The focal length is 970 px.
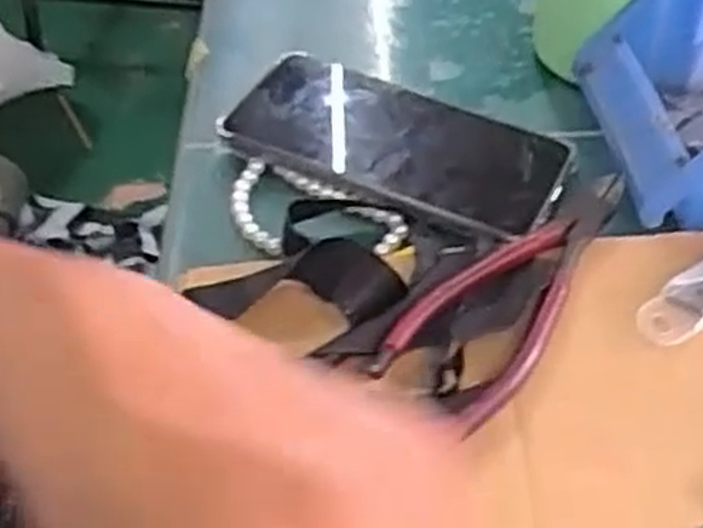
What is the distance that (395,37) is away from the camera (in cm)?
56.0

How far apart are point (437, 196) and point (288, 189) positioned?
0.075 metres

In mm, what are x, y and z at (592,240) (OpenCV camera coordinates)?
(108, -10, 425)

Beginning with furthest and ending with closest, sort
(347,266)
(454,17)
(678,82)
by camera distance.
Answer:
(454,17) → (678,82) → (347,266)

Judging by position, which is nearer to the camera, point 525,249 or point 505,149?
point 525,249

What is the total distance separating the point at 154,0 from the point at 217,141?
145.3 cm

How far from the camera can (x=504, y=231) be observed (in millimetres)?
435

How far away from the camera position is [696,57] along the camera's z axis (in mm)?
491

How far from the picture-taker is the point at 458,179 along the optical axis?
45.8 centimetres

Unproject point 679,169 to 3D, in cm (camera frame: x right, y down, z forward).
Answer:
(14.5, -4.2, 41.4)

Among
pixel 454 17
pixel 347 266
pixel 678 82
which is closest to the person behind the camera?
pixel 347 266

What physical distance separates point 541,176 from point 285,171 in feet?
0.402

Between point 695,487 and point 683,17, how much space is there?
0.803 ft

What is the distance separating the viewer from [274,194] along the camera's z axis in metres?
0.477

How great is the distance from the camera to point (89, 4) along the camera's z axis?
72.58 inches

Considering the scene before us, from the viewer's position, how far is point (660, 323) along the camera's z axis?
1.284ft

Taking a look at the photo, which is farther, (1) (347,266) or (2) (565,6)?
(2) (565,6)

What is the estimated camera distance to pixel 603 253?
421mm

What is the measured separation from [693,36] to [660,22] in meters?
0.027

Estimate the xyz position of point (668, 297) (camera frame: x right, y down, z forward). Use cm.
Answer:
(13.4, 1.5, 40.0)

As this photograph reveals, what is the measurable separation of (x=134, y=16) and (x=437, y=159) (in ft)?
5.019

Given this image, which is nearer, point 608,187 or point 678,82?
point 608,187

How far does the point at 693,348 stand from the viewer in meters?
0.384
